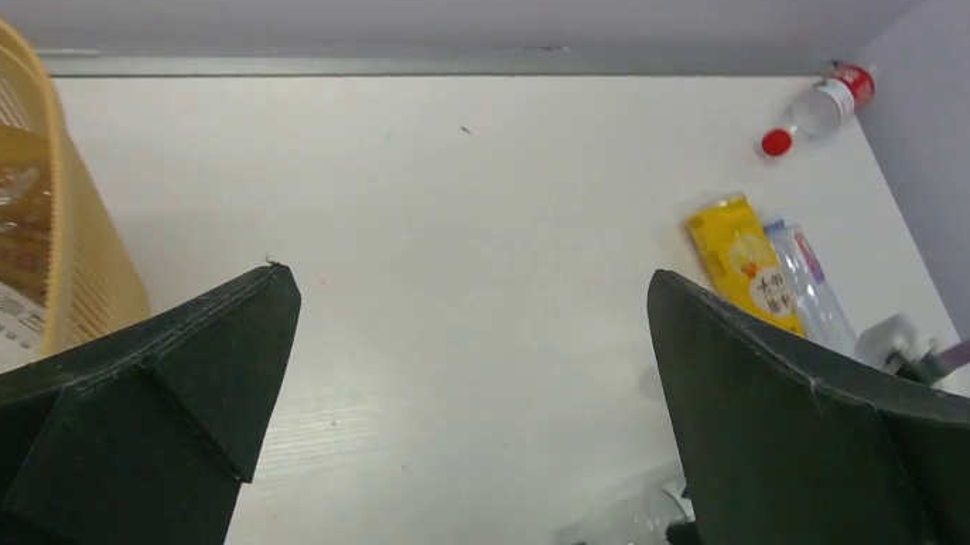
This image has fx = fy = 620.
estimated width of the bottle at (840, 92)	2.4 inches
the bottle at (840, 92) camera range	30.1 inches
